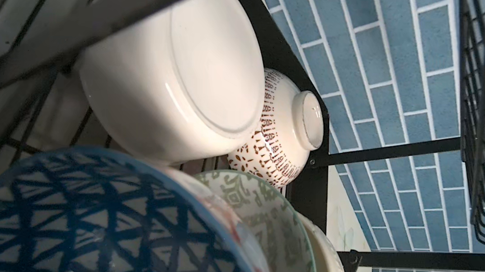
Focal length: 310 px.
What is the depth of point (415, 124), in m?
0.511
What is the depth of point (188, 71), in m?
0.148
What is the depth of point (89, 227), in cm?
12.5
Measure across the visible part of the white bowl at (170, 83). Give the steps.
Real size: about 10.5 cm
Edges: (103, 126), (260, 50)
Size in the image = sqrt((260 - 103)^2 + (126 - 50)^2) = 174 px
